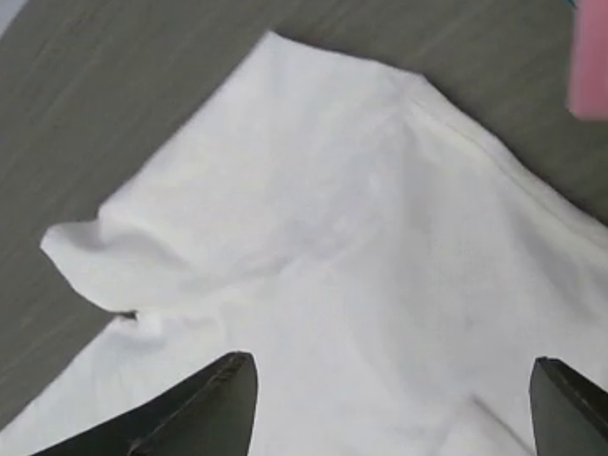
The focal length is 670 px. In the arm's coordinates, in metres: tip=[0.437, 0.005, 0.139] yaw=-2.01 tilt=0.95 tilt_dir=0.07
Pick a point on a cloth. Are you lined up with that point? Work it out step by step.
Cloth: at (334, 228)
Spot straight below the gripper: (577, 314)
Offset right in the picture: about -0.116 m
Offset up in the picture: about 0.032 m
Picture right, in the arm's axes = (cos(yaw), sin(yaw)) = (cos(-2.01), sin(-2.01)) = (-0.425, -0.905)
Picture up, in the arm's axes = (-sin(yaw), cos(yaw)) = (0.905, -0.425)
Move = offset right * picture right + offset up * picture up = -0.116 * (-0.425, -0.905) + 0.032 * (0.905, -0.425) = (0.078, 0.091) m
Goal = tip + move = (0.437, 0.005) + (0.078, 0.091) = (0.515, 0.096) m
Length of the move = sqrt(0.078^2 + 0.091^2) = 0.120 m
Lined up (within 0.02 m)? 0.120 >= 0.02, so no
